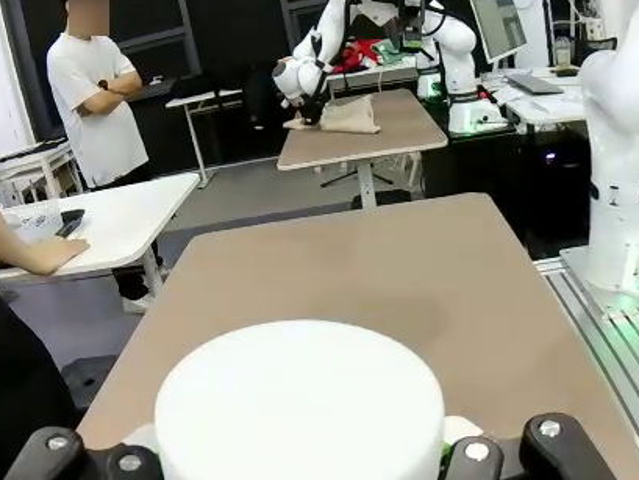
Depth estimate for the spot at (x=580, y=418), please.

49 centimeters

Depth estimate for the spot at (x=138, y=19), please.

463 centimeters

Depth estimate for the spot at (x=514, y=83), please.

242 centimeters

Depth estimate for the spot at (x=261, y=155), please.

505 centimeters

Depth estimate for the spot at (x=369, y=97), please.

275 centimeters

